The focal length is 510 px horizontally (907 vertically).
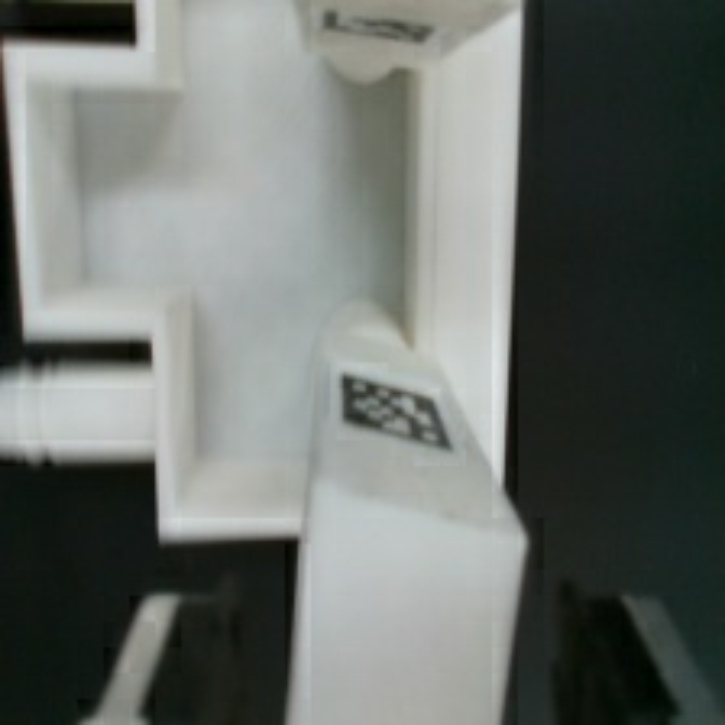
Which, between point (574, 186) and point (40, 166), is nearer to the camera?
point (40, 166)

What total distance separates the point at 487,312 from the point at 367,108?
0.049 m

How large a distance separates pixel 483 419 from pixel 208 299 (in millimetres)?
82

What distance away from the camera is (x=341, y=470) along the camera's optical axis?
0.074 metres

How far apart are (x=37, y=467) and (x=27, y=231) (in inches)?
2.10

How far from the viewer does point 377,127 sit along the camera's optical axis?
150mm

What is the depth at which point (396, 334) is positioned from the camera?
14.4cm

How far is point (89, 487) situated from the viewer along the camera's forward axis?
159mm

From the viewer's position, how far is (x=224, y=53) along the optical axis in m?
0.145

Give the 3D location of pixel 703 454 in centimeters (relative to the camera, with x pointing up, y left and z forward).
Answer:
(-1.9, -11.3, 17.3)

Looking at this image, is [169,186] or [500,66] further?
[169,186]

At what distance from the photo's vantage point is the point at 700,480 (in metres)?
0.174

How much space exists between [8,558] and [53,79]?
0.297 ft

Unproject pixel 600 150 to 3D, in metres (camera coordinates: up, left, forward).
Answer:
(0.036, -0.071, 0.157)

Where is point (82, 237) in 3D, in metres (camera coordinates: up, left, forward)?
(0.019, 0.082, 0.148)

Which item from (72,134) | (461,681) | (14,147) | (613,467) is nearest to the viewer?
(461,681)

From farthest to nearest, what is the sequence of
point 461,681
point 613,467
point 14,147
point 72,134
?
point 613,467 → point 72,134 → point 14,147 → point 461,681

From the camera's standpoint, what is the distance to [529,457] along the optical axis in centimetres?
16.9

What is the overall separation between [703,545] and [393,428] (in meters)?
0.144

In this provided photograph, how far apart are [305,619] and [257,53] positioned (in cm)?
10.5

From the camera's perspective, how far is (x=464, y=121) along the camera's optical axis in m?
0.125

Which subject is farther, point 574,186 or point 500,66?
point 574,186

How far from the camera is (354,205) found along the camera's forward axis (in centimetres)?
15.2
